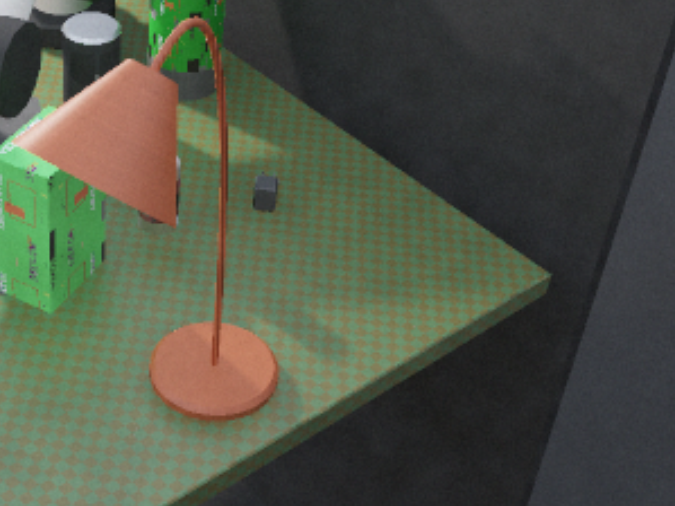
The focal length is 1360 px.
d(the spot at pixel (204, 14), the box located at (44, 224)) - 0.41m
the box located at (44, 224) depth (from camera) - 1.24m
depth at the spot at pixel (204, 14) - 1.54m
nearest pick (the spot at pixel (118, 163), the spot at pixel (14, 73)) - the spot at pixel (118, 163)
